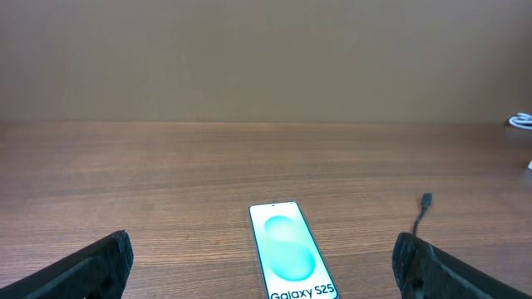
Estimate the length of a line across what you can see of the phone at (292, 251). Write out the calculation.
Physical span ≈ 6.8 cm
Edges: (259, 260), (317, 246)
Span in the image = √((317 − 259)² + (260 − 246)²) = 60 px
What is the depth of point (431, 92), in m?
0.66
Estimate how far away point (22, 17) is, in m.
0.47
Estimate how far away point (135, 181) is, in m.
0.41
